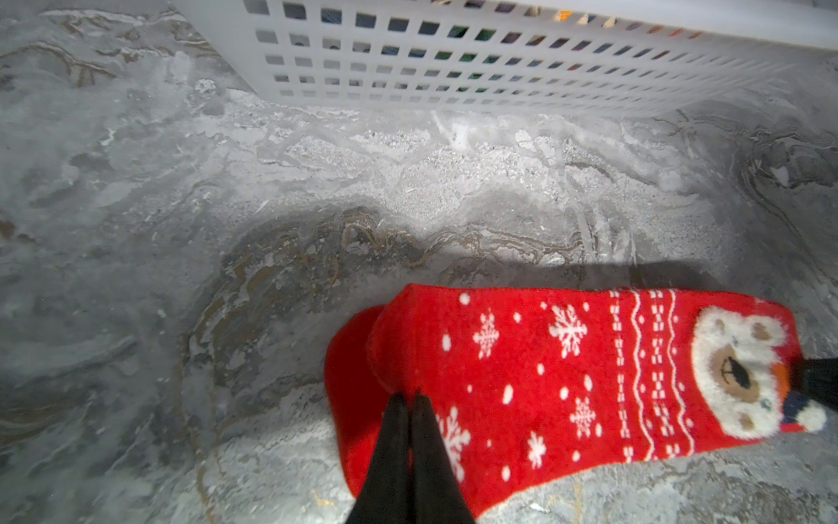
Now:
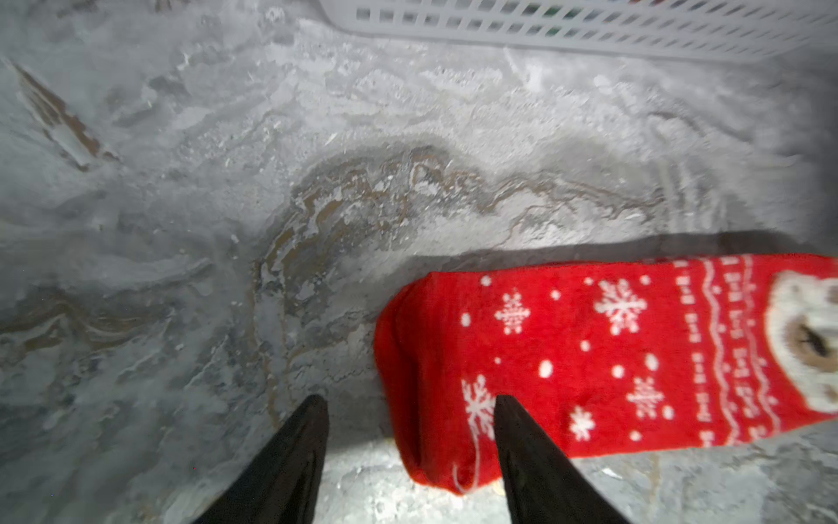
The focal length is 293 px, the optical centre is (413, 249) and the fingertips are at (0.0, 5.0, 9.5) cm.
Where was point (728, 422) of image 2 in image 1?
[645, 438]
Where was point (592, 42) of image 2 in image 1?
[514, 101]
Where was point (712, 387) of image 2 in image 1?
[631, 405]
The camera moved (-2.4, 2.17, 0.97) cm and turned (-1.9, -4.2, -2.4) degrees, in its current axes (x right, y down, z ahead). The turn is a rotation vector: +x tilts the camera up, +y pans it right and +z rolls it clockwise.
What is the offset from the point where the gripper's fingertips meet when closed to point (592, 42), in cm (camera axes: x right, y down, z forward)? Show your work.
Same point in image 1: (514, 101)
Lens distortion: small
With the camera's turn undone = (514, 101) rotated by (1.9, 4.2, 2.4) degrees = (547, 89)
Parallax in y = 89 - 42 = 47 px
Pixels from centre = 89 - 249 = -160 px
Depth = (focal length * move down - pixels from centre * move ahead) / parallax = (293 * 2.17 - (-160) * 0.97) / 47 = (635.81 - (-155.2)) / 47 = 791.01 / 47 = 16.8 cm
Right of the camera ≈ 10.3 cm
Down from the camera ≈ -11.1 cm
From the fingertips = (right, down, depth) - fingertips = (10.3, -11.1, 16.8) - (0.0, 5.0, 9.5) = (10.3, -16.1, 7.3) cm
If I closed now, would that point be between the fingertips? no
